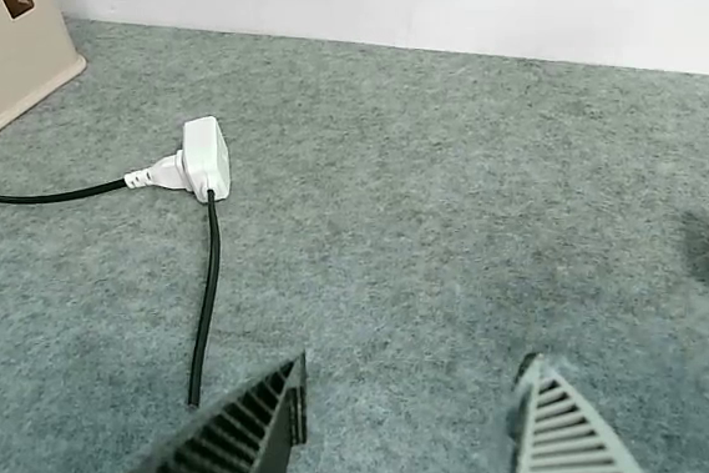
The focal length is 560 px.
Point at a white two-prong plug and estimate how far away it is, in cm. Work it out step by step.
Location: (198, 169)
Edge pixels: (125, 176), (228, 155)
Apparent span = sqrt((228 - 125)**2 + (176 - 155)**2) = 105 px
True span ~ 6.0 cm
Distance = focal length * true span / apparent span = 560 * 6.0 / 105 = 32.0 cm
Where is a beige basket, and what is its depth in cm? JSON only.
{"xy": [6, 53], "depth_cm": 37.2}
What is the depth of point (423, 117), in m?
0.37
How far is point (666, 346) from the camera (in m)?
0.25
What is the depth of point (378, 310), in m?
0.27
